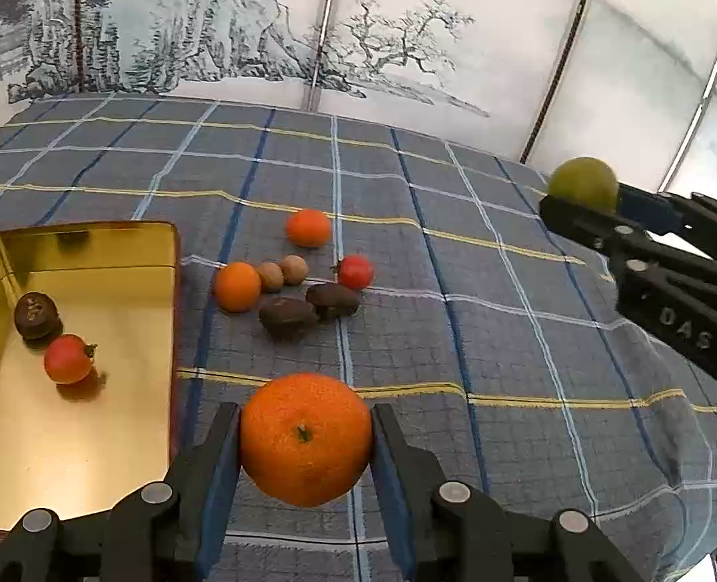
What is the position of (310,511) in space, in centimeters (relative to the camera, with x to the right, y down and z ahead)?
(-2.5, 12.8, 21.2)

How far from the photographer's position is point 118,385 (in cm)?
23.4

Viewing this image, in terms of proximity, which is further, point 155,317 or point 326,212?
point 326,212

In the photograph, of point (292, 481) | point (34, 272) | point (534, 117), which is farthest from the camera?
point (534, 117)

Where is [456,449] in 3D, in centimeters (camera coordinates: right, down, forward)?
(7.0, 10.7, 26.1)

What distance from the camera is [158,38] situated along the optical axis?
61.9cm

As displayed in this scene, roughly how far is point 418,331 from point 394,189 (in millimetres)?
240

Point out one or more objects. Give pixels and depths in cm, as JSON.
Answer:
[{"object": "red fruit", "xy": [68, 359], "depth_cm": 20.8}, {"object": "dark fruit", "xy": [38, 315], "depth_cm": 22.8}, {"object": "checked tablecloth", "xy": [510, 325], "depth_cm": 37.8}]

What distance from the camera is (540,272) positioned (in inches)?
18.50

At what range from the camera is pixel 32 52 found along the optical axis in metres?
0.54

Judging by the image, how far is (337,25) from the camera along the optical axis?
0.67 metres

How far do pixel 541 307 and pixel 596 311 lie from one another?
3.85 inches

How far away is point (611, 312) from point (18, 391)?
60.6cm

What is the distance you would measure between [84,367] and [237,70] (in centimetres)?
69.5

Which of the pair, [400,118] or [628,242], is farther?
[400,118]

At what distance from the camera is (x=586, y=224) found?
0.15 metres

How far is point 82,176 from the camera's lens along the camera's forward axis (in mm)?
394

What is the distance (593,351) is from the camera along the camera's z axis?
386 mm
